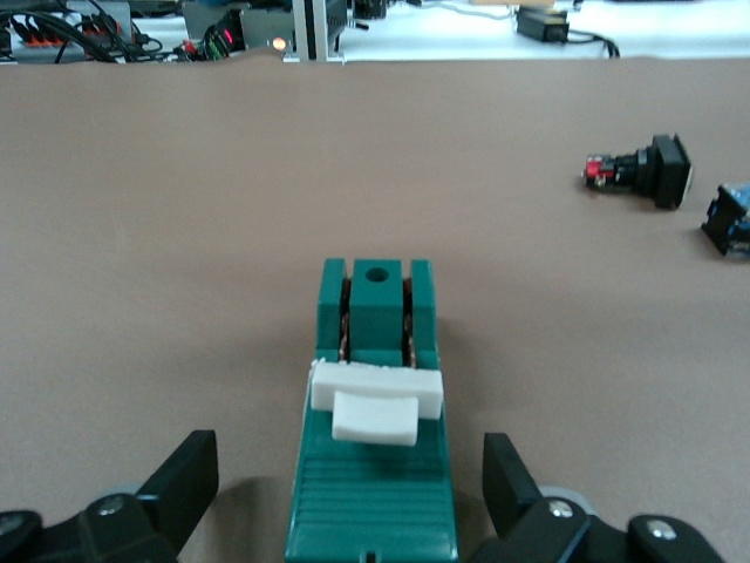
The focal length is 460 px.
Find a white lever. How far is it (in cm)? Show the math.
Location: (375, 405)
Endpoints: (310, 398), (440, 409)
Apparent size = √((440 - 310)² + (409 - 398)²) = 130 px
True size ≈ 3.7 cm
Depth = focal length · true size / apparent size = 460 · 3.7 / 130 = 13.1 cm
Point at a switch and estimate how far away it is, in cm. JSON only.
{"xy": [372, 493], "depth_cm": 12.0}
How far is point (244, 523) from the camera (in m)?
0.14
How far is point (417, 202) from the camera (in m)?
0.31
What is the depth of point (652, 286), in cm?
23.8
